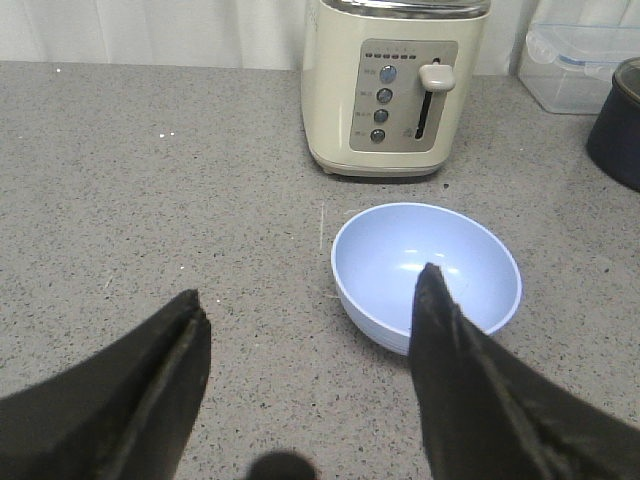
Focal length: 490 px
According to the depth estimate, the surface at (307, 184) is 51 centimetres from the camera.
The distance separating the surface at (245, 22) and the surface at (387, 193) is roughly 33 centimetres.
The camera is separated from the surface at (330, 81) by 44 centimetres.
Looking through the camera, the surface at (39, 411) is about 7 centimetres away.
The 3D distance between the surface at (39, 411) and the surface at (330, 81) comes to 40 centimetres.
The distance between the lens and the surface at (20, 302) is 38 centimetres.
